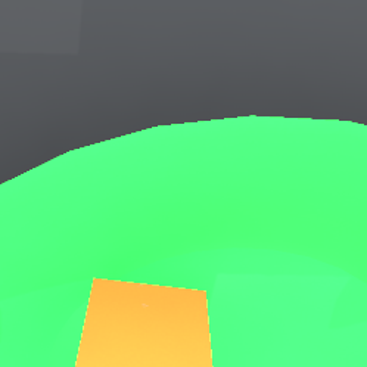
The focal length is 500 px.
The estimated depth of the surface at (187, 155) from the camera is ten centimetres.
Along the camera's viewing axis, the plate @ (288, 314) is fourteen centimetres out.
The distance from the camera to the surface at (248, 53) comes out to eleven centimetres.
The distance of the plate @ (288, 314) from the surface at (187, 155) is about seven centimetres.
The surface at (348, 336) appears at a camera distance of fifteen centimetres.
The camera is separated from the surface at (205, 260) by thirteen centimetres.
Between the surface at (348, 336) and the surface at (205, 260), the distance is five centimetres.
